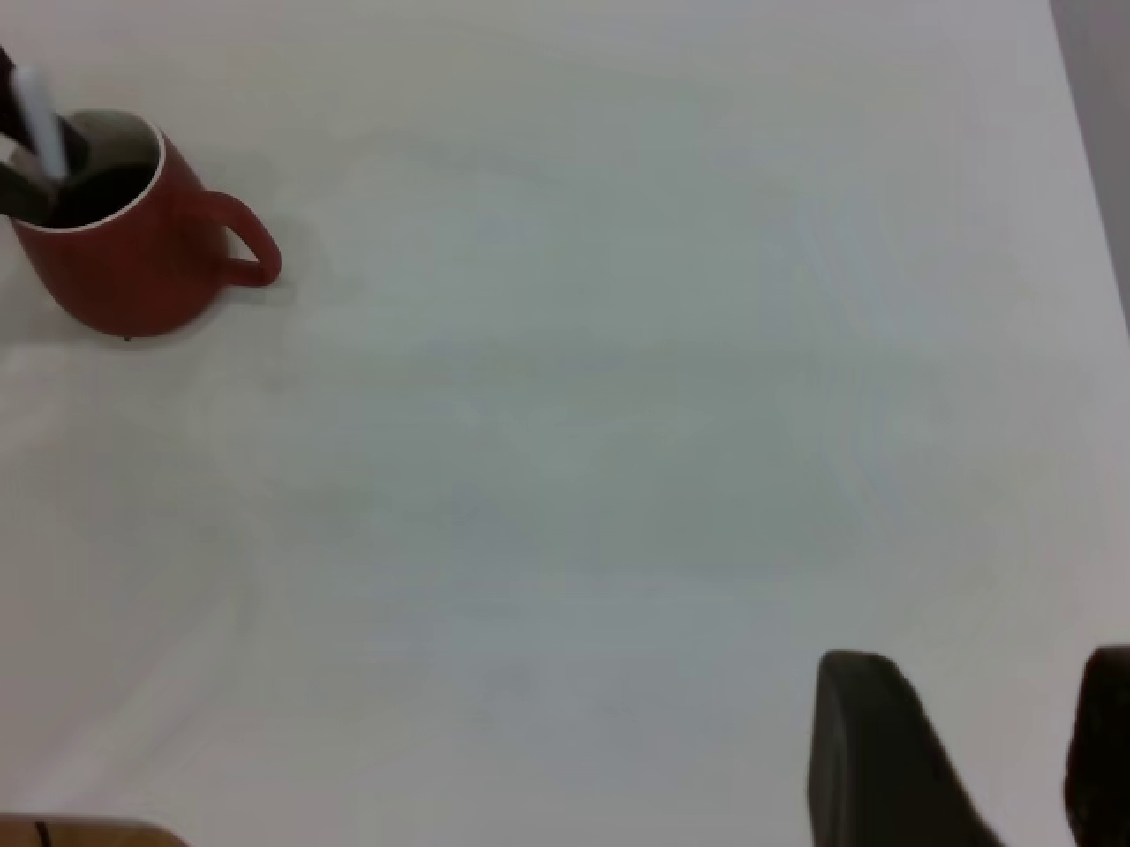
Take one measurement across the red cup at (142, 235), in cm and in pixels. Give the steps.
Physical size ≈ 9.6 cm
Endpoints: (72, 315), (195, 175)
Apparent size = √((195 − 72)² + (315 − 175)²) = 186 px
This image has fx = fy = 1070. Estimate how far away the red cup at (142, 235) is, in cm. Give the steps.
Distance = focal length × physical size ÷ apparent size = 1070 × 9.6 ÷ 186 = 55.2 cm
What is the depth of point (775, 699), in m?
0.468
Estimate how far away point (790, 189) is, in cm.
60.6
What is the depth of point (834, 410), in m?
0.538
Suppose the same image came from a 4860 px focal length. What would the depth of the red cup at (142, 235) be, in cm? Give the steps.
Distance = focal length × physical size ÷ apparent size = 4860 × 9.6 ÷ 186 = 250.8 cm
